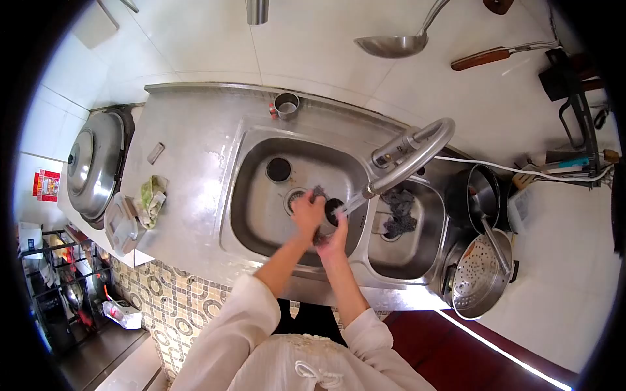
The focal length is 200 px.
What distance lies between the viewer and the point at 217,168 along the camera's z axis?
20.71 inches

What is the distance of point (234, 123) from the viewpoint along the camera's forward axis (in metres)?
0.53

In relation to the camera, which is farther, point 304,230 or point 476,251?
point 476,251

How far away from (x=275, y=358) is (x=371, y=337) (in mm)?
193

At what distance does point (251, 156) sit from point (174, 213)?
0.33 meters

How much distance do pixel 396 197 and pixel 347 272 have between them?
409 millimetres

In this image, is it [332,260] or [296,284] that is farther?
[296,284]

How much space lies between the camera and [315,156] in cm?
69.9

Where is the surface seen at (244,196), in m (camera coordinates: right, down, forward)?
(-0.278, -0.039, 0.688)

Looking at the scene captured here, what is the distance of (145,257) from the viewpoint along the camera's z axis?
0.69 metres

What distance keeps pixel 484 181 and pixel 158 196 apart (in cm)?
112.0

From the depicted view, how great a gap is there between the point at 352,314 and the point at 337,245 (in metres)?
0.16

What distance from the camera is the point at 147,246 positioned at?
19.56 inches

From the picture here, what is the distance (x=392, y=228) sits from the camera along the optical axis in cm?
73.5

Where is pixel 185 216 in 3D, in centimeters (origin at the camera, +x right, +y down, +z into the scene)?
(-41.4, 2.6, 51.4)

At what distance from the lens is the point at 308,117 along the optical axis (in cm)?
57.0

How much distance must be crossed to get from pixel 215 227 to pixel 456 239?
0.83 metres

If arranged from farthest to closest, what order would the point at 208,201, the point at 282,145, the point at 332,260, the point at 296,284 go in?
1. the point at 282,145
2. the point at 296,284
3. the point at 208,201
4. the point at 332,260

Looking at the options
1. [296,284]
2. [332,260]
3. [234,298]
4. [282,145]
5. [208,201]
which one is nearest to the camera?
[234,298]

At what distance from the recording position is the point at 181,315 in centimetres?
120.8

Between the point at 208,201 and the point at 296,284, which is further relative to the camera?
the point at 296,284

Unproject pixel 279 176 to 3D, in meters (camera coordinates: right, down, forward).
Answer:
(-0.128, -0.095, 0.602)

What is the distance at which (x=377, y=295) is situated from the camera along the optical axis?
23.32 inches
